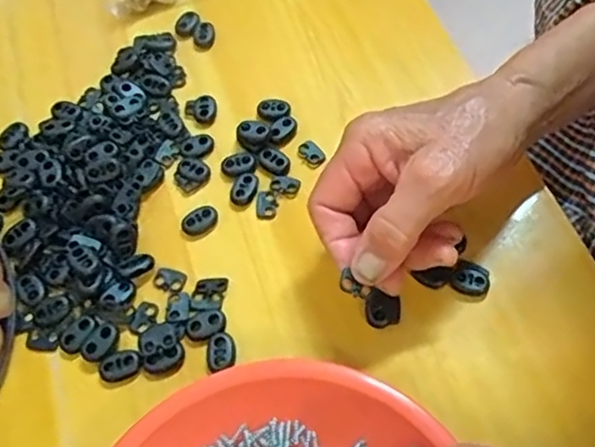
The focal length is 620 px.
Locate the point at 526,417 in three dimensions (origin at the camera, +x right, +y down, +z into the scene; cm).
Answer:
(11.8, 9.8, 31.7)

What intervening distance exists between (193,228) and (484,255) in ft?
0.56

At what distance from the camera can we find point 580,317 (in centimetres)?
33.8

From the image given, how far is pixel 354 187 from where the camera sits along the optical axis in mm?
309

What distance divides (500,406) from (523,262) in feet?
0.27

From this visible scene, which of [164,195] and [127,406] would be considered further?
[164,195]

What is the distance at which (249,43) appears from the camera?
1.458ft

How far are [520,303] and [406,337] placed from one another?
0.223ft

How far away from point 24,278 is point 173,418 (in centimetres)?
13.1

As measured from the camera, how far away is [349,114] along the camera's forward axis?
40.8 cm

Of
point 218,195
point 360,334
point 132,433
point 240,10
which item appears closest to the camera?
point 132,433

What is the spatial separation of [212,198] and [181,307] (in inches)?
2.84

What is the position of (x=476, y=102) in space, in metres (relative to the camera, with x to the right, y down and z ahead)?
(0.088, -0.059, 0.293)

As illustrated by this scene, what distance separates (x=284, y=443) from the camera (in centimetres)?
31.7

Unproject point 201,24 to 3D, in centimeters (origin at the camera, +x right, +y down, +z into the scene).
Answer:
(-6.8, -14.4, 44.7)

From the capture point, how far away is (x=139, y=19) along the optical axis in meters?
0.46

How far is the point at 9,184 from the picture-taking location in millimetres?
395

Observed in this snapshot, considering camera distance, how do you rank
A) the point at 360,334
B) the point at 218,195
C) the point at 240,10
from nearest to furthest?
the point at 360,334
the point at 218,195
the point at 240,10

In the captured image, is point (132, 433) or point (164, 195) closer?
point (132, 433)

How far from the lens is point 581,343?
0.33 m

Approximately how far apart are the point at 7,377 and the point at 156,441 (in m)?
0.10

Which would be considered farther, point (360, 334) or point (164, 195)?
point (164, 195)

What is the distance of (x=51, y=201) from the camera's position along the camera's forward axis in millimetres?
386
